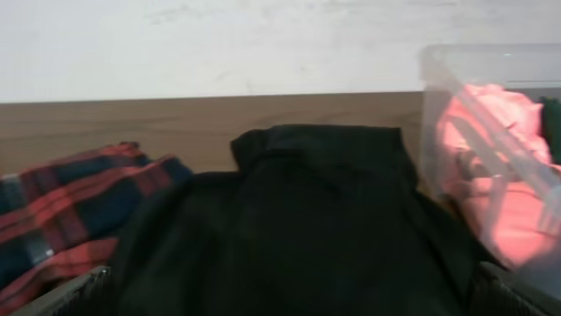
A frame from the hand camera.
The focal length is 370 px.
whether point (82, 137) is farther from the viewer than point (529, 119)
Return a boolean.
true

whether point (177, 308) is farther from the viewer than point (109, 26)
Return a boolean.
false

whether point (189, 234) is farther from the viewer than point (85, 102)
Return a boolean.
false

Given 30 cm, is point (560, 148) nearer the camera than that? Return a boolean.
false

need distance point (85, 102) to point (560, 148)
66.6 cm

How far is it from point (177, 308) over to point (82, 137)?
37.9 cm

